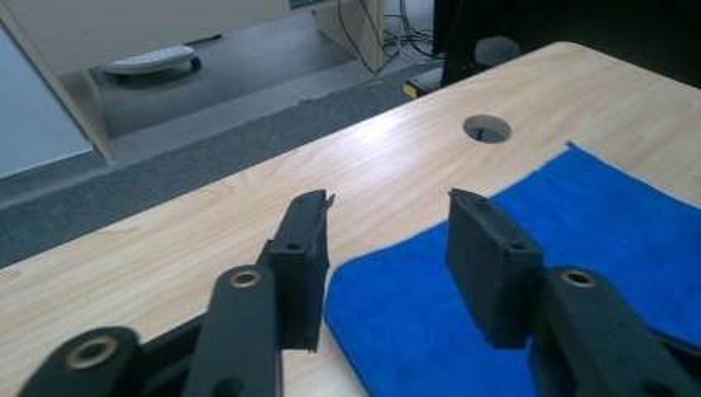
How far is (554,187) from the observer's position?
12.20 inches

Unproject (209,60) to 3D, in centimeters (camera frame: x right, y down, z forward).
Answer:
(-69.4, -67.6, 174.7)

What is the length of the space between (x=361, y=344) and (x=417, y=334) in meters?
0.036

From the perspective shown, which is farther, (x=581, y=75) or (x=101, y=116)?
(x=101, y=116)

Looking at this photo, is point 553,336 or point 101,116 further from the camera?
point 101,116

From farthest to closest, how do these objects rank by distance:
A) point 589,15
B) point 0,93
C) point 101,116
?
point 101,116 > point 589,15 > point 0,93

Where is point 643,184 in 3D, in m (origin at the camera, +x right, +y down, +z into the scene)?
(0.253, -0.012, 0.308)

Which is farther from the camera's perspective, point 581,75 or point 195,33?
point 195,33

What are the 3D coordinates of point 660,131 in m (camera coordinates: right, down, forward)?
(0.312, -0.068, 0.358)

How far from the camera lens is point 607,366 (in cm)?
4.7

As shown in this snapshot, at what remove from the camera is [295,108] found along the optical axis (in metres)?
1.447

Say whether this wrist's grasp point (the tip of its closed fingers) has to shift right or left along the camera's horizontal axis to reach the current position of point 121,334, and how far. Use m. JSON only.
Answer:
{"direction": "left", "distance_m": 0.047}

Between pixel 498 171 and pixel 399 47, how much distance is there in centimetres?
162.5

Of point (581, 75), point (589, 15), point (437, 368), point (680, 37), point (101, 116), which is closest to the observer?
point (437, 368)

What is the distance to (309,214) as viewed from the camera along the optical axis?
0.293ft

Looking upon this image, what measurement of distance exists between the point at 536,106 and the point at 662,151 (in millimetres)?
121

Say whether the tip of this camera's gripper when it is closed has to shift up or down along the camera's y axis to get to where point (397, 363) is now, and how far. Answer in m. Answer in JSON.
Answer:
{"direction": "down", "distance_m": 0.090}

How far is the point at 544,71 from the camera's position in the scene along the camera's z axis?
1.465 ft

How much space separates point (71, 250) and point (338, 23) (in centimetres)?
170.0

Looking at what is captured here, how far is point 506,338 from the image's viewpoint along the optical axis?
0.077 metres

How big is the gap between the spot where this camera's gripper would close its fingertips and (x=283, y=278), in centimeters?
4.7

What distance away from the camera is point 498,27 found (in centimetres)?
146.1

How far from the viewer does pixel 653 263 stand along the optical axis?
25.4 cm

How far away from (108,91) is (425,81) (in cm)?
139.9

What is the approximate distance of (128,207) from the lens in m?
1.117

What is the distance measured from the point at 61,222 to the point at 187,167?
39.4 centimetres

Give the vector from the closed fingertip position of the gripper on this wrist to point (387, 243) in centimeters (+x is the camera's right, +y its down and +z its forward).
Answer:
(1.9, 2.8, 16.4)
